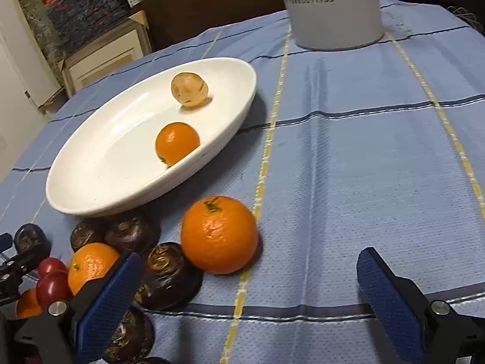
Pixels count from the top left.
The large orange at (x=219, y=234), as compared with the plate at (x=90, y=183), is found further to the right in the image.
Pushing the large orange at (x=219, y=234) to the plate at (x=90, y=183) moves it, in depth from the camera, farther
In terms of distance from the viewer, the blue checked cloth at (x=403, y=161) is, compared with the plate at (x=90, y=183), closer.
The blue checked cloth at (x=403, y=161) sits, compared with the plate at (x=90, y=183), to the right in the photo.
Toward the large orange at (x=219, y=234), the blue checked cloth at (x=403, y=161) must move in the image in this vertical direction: down.
